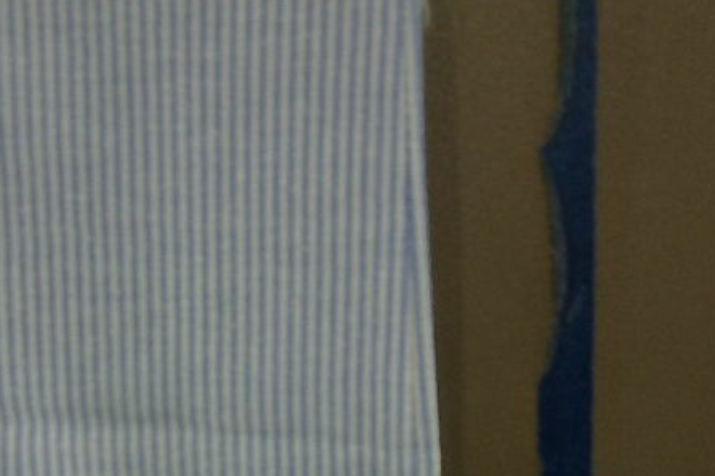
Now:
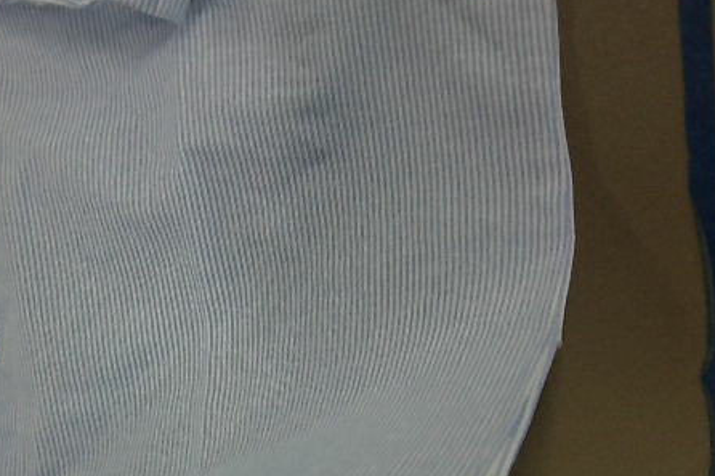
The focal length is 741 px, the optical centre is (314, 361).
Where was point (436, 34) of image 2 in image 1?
out of view
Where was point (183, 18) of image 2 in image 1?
out of view
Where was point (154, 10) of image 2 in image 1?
out of view
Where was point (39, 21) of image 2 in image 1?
out of view
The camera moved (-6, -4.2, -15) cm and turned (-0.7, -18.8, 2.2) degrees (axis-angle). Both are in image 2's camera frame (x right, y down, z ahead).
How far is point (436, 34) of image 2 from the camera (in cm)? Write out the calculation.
Match in image 1: out of view, so can't triangulate
Estimated depth ≈ 26.4 cm
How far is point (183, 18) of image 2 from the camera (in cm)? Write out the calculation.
Match in image 1: out of view, so can't triangulate
Estimated depth ≈ 28.9 cm
